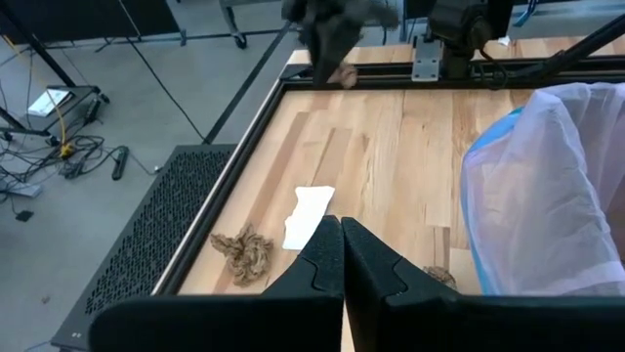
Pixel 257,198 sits 21.7 in from the camera.
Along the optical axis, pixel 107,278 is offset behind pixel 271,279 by 12.1 in.
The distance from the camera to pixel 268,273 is 17.8 in.
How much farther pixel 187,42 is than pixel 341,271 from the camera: 125.7 in.
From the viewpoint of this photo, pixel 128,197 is 73.7 in away.
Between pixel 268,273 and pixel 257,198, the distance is 5.7 in.
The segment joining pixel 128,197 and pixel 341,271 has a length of 83.6 in.
